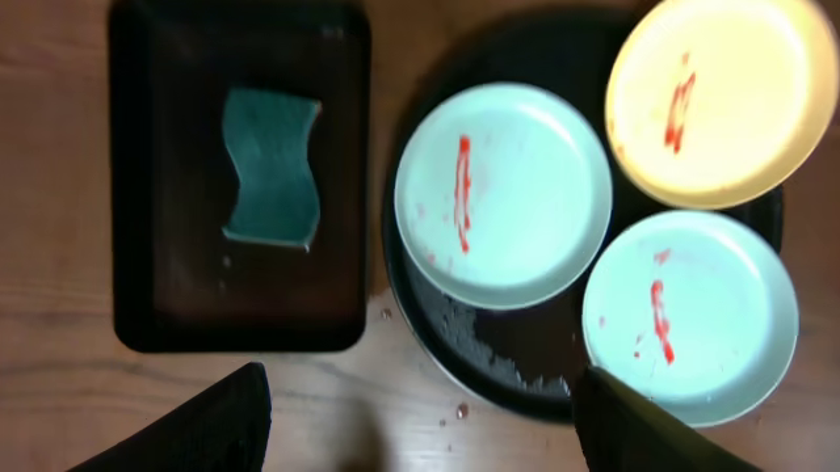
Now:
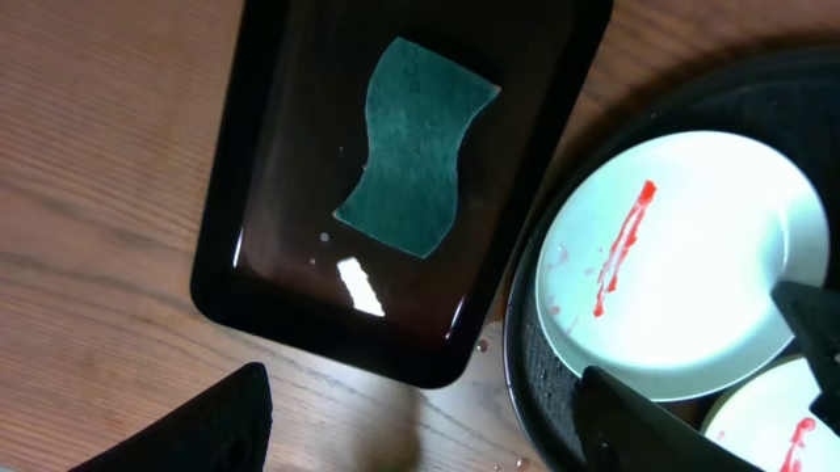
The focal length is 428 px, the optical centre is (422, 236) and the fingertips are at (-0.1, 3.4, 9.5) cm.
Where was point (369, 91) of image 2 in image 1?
[224, 133]
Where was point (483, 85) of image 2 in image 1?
[305, 102]
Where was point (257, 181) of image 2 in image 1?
[157, 231]
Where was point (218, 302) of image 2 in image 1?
[146, 337]
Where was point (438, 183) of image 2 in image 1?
[298, 182]
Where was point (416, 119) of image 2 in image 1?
[264, 140]
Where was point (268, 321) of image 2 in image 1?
[194, 342]
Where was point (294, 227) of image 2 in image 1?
[198, 259]
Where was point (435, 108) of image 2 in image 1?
[275, 128]
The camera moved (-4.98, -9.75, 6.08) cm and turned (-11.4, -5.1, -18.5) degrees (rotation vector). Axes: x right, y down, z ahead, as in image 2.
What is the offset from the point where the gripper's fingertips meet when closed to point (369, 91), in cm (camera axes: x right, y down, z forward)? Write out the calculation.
Same point in image 1: (224, 133)
Lens distortion: small
Corrected for the turn = (224, 133) rotated by (11.4, 5.1, 18.5) degrees = (312, -13)
Shift in y = -13 - 91 = -104 px
Pixels from centre = -13 - 236 = -249 px
Depth = (focal length × move down - pixels from centre × move ahead) / shift = (428 × (-9.75) - (-249) × 6.08) / (-104) = (-4173 - (-1513.92)) / (-104) = -2659.08 / (-104) = 25.6 cm
Right of the camera = (x - centre x) × depth / focal length = (369 - 422) × 25.6 / 428 = -3.2 cm
Down from the camera = (y - centre y) × depth / focal length = (91 - 236) × 25.6 / 428 = -8.7 cm
From the fingertips = (right, down, depth) - fingertips = (-3.2, -8.7, 25.6) - (-0.1, 3.4, 9.5) = (-3.1, -12.1, 16.1) cm
Between the fingers? no
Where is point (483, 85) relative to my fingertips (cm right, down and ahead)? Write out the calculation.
Same point in image 1: (305, 102)
Lens distortion: small
Corrected for the turn = (305, 102) rotated by (11.4, 5.1, 18.5) degrees = (402, -22)
Shift in y = -22 - 85 = -107 px
Pixels from centre = -22 - 236 = -258 px
Depth = (focal length × move down - pixels from centre × move ahead) / shift = (428 × (-9.75) - (-258) × 6.08) / (-107) = (-4173 - (-1568.64)) / (-107) = -2604.36 / (-107) = 24.3 cm
Right of the camera = (x - centre x) × depth / focal length = (483 - 422) × 24.3 / 428 = 3.5 cm
Down from the camera = (y - centre y) × depth / focal length = (85 - 236) × 24.3 / 428 = -8.6 cm
From the fingertips = (right, down, depth) - fingertips = (3.5, -8.6, 24.3) - (-0.1, 3.4, 9.5) = (3.6, -12.0, 14.8) cm
Between the fingers? no
